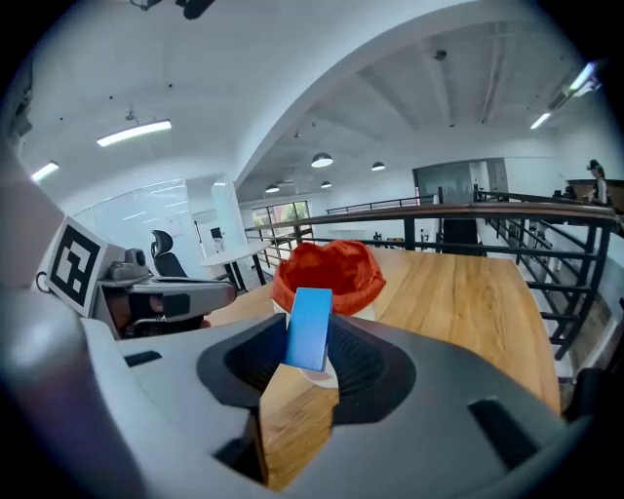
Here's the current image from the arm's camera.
What's the camera's distance to point <261, 175>? (in m) Around 6.06 m.
When you look at this photo, can you tell me which of the two, the blue block at <310, 327> or point <203, 240>, is positioned farther away from the camera that took it? Point <203, 240> is deeper.
Estimate the camera's range to point <282, 147>. (in m) Somewhere near 4.50 m.
What's the straight distance from point <218, 152> over to the blue block at <310, 327>? (in m) Around 4.10 m.
Point <204, 249> is how far from the camera? (in m) Its depth is about 5.20 m.
Camera distance of point <299, 325>? (in m) About 0.10 m.
Work out how far point <417, 298> is from point <204, 249>. (in m) The distance is about 6.56 m.
